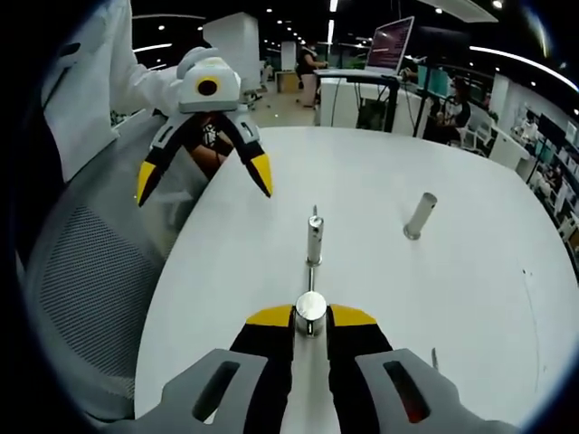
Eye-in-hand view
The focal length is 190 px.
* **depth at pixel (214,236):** 23 centimetres
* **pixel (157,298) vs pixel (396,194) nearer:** pixel (157,298)
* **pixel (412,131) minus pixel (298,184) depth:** 132 centimetres
